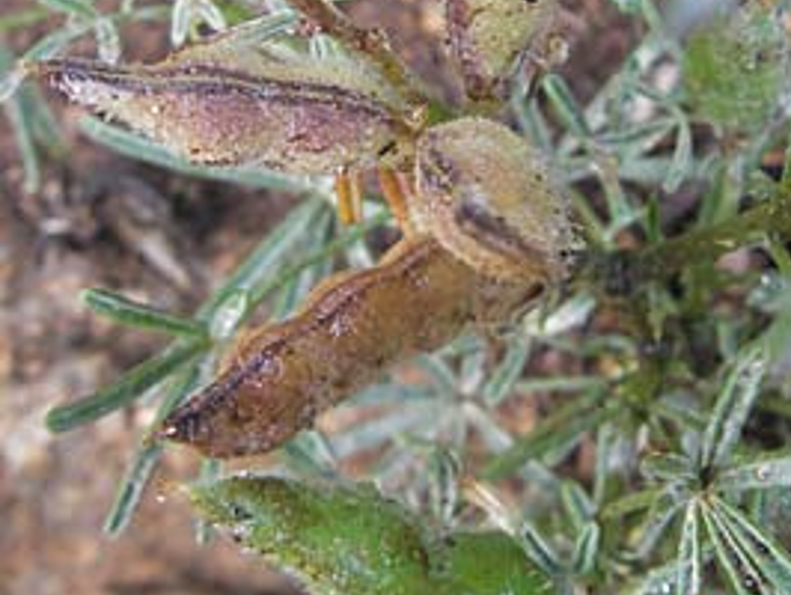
* **spatial distance point (16, 319) to the green leaf at pixel (123, 388):** 90mm.
* **spatial distance point (129, 87) to point (527, 257):** 38mm.
* **the green leaf at pixel (123, 388) depth from viewpoint:** 252mm.
* **depth excess of point (7, 379) over point (129, 87):** 133mm.
* **distance from camera to point (16, 319):** 337mm.
* **point (527, 257) observed depth:** 208mm.
